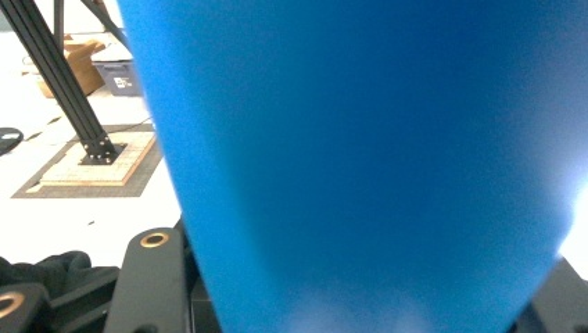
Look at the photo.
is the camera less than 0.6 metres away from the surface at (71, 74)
no
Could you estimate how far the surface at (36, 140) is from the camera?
approximately 1.89 metres
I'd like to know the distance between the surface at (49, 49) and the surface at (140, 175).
approximately 0.66 metres
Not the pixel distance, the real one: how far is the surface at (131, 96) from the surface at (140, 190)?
approximately 1.30 metres
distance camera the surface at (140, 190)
approximately 1.44 metres
